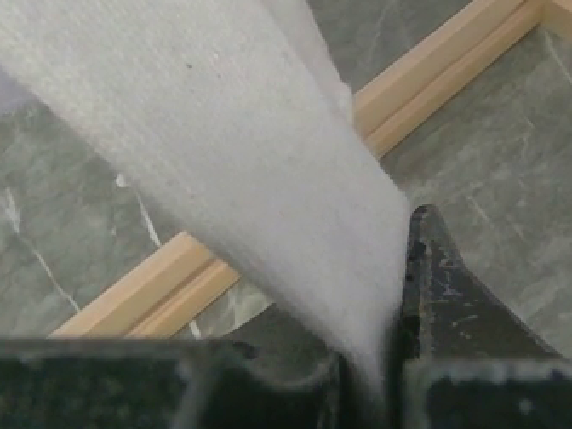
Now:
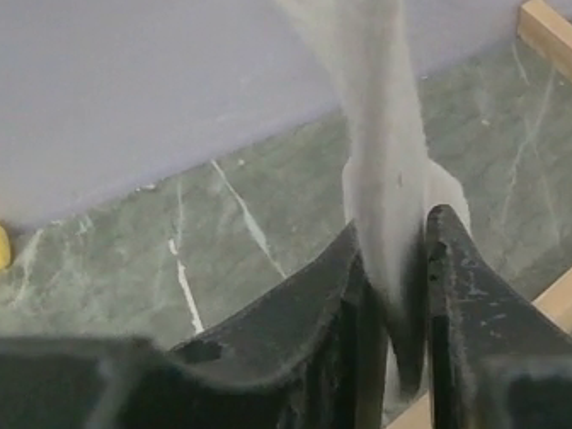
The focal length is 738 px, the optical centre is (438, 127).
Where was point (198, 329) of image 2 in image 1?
[122, 167]
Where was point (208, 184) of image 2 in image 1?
hidden
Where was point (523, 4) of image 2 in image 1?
out of view
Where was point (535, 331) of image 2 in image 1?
on the gripper
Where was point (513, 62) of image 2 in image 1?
out of view
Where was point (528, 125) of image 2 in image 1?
out of view
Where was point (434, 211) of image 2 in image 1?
on the gripper
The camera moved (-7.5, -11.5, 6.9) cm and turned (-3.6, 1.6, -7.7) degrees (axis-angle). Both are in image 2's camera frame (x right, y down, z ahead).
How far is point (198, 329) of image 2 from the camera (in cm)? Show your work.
In image 1: (122, 167)
Lens distortion: small
Without the rotation = (122, 167) rotated by (3.6, -1.6, 7.7) degrees = (98, 76)
Parallax in y = 76 - 329 = -253 px
Pixels from centre = 76 - 127 = -51 px
Depth = (focal length · move down - pixels from centre · move ahead) / parallax = (738 · (-11.5) - (-51) · 6.9) / (-253) = (-8487 - (-351.9)) / (-253) = -8135.1 / (-253) = 32.2 cm
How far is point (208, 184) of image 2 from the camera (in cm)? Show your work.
In image 1: hidden, so can't triangulate
Depth by eye ≈ 36.1 cm
